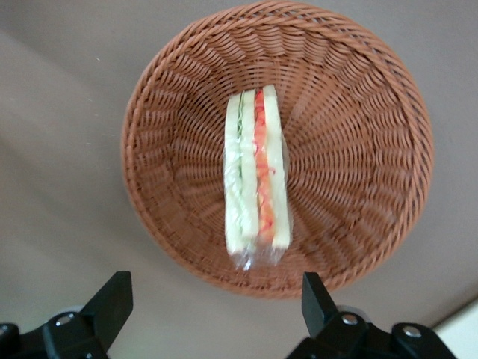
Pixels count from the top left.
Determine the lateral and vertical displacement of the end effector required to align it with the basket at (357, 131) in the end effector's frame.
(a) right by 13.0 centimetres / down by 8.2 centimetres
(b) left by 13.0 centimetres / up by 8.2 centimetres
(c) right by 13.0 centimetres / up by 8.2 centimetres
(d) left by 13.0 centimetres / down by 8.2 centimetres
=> c
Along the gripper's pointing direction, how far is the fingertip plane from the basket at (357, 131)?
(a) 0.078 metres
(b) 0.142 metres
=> b
